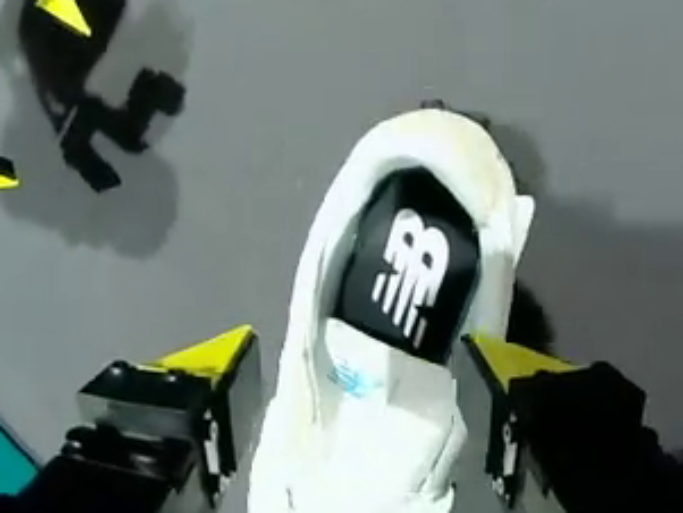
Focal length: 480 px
Can you see whether pixel (568, 137) or pixel (218, 312) is farther from the camera? Pixel (218, 312).
Report the depth value at pixel (148, 175). [cm] 30.1 centimeters.
Estimate the true distance between pixel (148, 175) and pixel (650, 389). [cm] 33.7 centimeters.
Measure pixel (527, 268) to pixel (579, 375), straight line. [cm] 15.9 centimeters.
Taking 20 centimeters as the threshold, is pixel (139, 296) beyond it from the camera? Return a boolean. True
How much distance separates the camera from pixel (527, 268)? [cm] 24.3 centimeters.
Of pixel (650, 389) and pixel (579, 375), which sits deeper in the scene? Pixel (650, 389).
